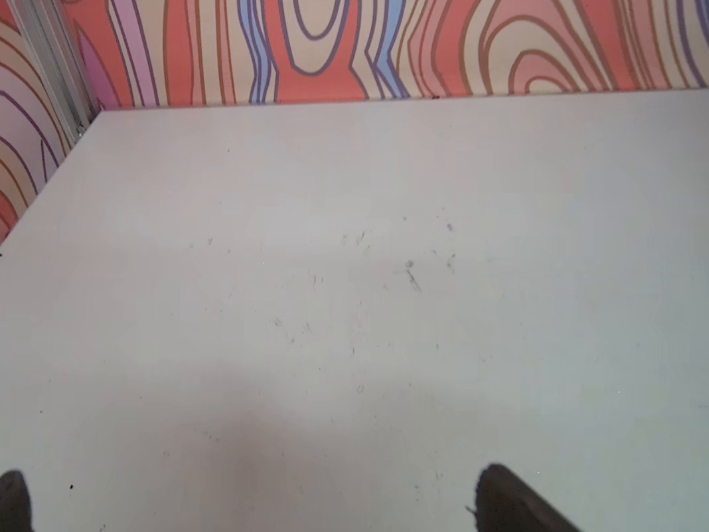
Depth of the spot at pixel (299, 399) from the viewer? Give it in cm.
23.3 cm
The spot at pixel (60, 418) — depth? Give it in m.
0.214 m
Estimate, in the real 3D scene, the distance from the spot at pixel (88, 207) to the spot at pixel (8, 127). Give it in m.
0.146 m
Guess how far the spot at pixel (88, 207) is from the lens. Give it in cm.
32.7 cm
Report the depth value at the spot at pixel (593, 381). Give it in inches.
10.0 in
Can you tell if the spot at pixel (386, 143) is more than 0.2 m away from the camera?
Yes
